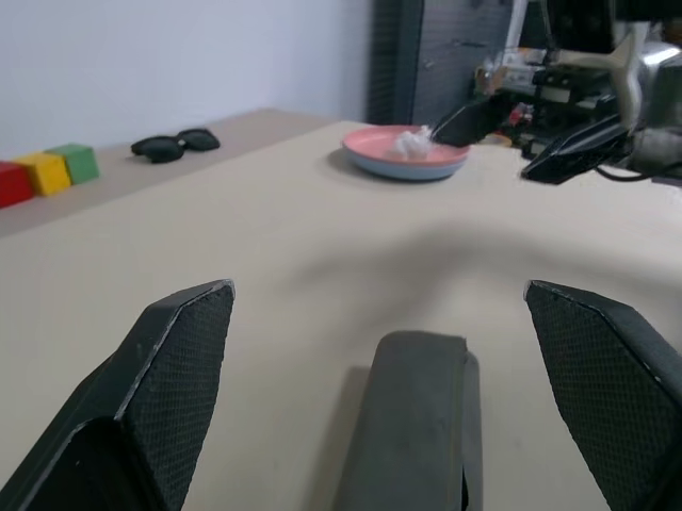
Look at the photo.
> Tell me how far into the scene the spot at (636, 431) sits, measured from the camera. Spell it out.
Six centimetres.
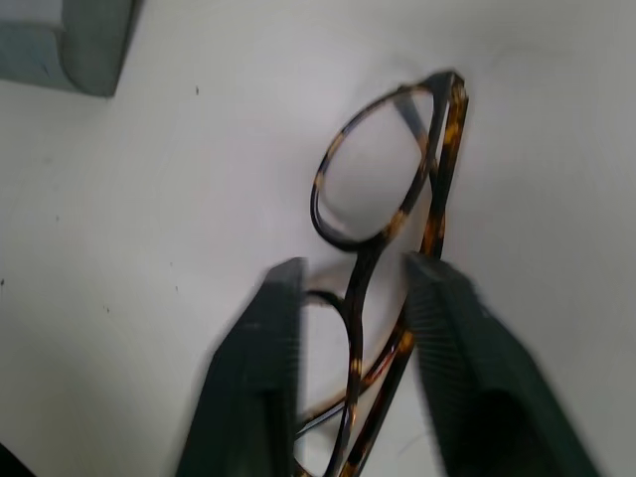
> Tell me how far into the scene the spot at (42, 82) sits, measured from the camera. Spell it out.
Nineteen centimetres.
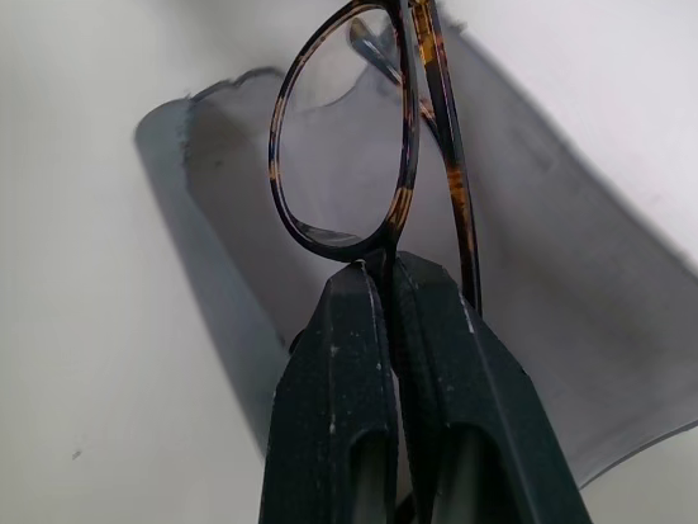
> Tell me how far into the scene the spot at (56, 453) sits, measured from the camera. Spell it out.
Thirteen centimetres.
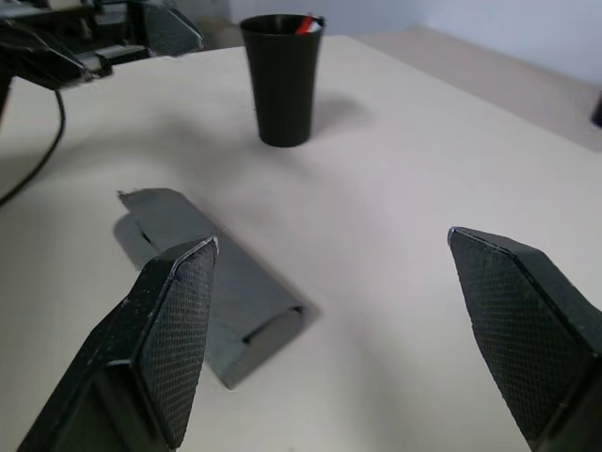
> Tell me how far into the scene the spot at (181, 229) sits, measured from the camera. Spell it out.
Twenty-six centimetres.
